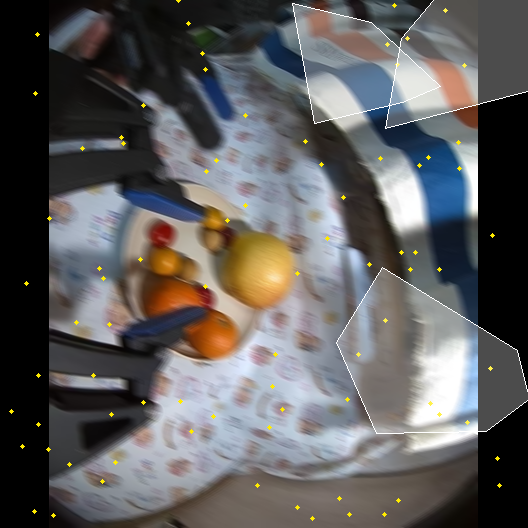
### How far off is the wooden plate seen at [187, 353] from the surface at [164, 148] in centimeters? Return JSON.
{"value_cm": 25}

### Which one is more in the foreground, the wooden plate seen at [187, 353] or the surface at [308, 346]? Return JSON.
{"value": "wooden plate seen at [187, 353]"}

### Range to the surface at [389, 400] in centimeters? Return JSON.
{"value_cm": 18}

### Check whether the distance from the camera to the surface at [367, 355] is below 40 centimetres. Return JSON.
{"value": true}

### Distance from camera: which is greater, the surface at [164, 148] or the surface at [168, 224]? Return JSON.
{"value": "surface at [164, 148]"}

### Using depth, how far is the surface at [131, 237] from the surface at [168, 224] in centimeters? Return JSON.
{"value_cm": 4}

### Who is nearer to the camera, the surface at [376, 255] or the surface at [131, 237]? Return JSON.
{"value": "surface at [131, 237]"}

